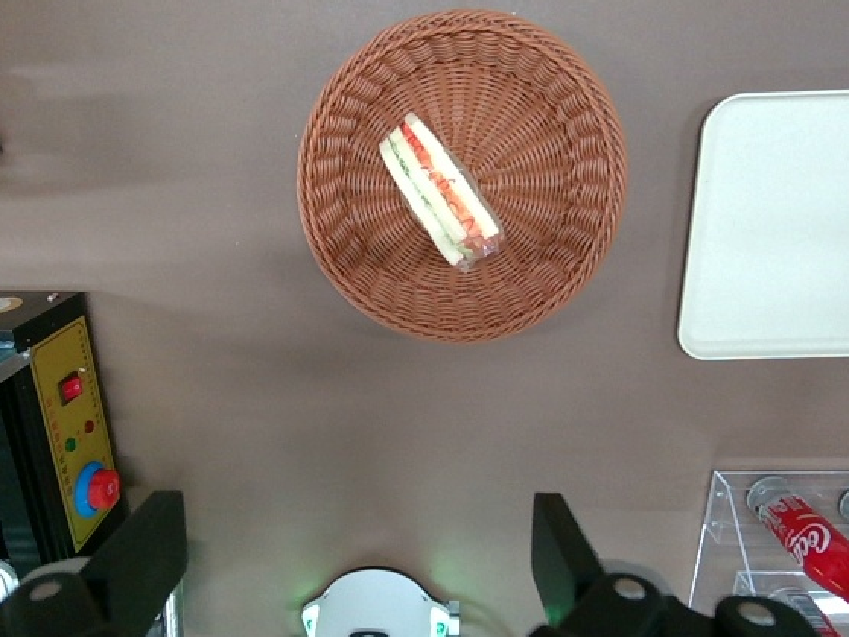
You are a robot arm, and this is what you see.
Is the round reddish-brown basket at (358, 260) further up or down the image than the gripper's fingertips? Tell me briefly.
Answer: The round reddish-brown basket at (358, 260) is further up in the image.
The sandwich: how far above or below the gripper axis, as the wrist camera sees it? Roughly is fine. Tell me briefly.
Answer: The sandwich is 4 inches up.
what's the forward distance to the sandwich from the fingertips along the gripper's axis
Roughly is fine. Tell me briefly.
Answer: About 14 inches.
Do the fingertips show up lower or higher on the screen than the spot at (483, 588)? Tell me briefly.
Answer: The fingertips are higher in the shot.
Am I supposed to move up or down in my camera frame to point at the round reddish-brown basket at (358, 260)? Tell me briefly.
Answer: The gripper should go up.
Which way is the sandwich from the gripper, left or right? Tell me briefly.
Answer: Right.
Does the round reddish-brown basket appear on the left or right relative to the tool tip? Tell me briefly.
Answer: Left, no doubt.
